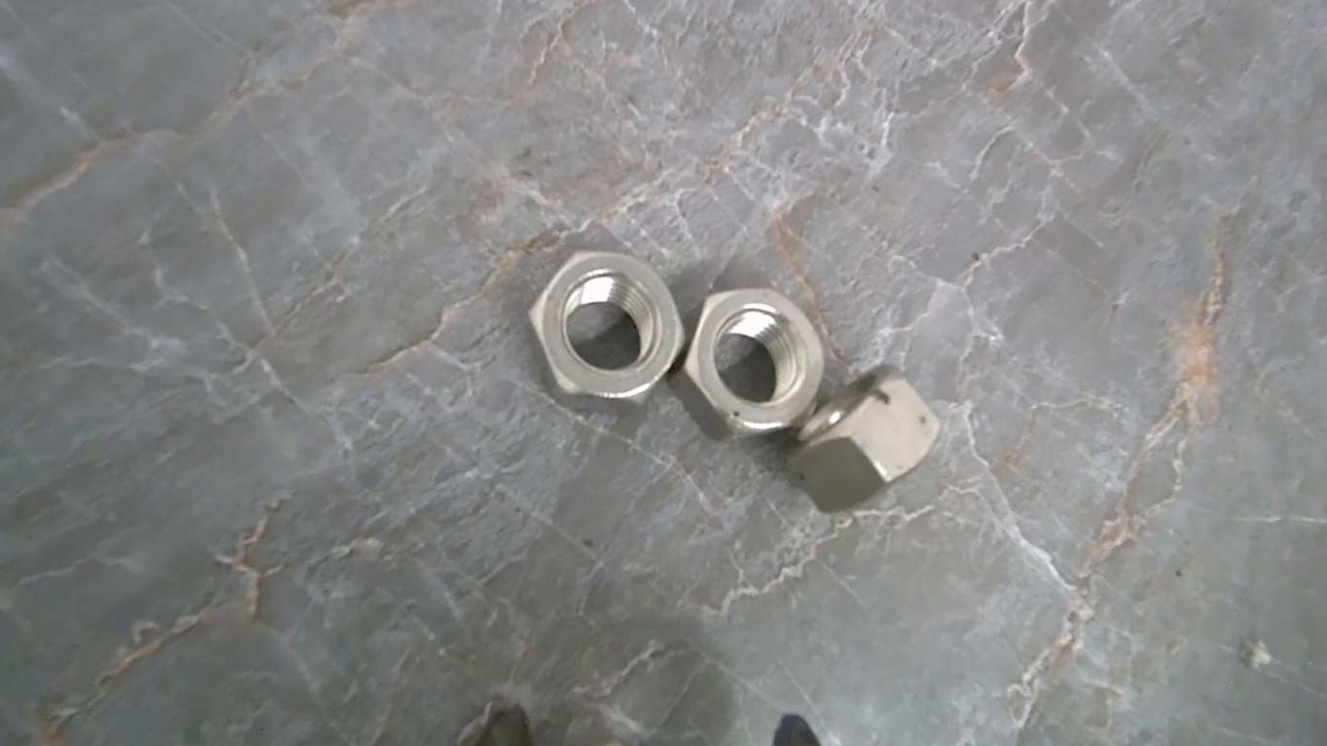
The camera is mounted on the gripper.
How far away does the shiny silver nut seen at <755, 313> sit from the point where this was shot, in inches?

4.5

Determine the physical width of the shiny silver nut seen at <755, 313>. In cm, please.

2.3

